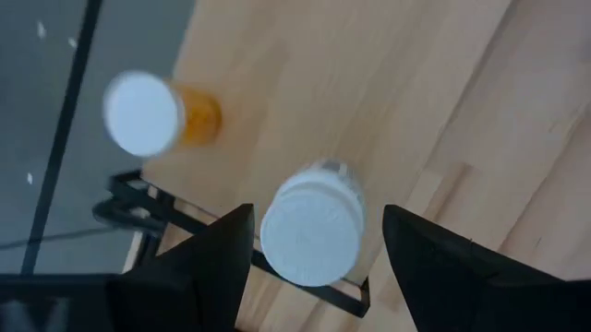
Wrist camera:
- the white cap at [144, 109] forward distance from tips along the approach axis (m): 0.07
- the white cap at [144, 109] left or right of hand: left
- EE vertical move in image to aim at the white cap at [144, 109]: up
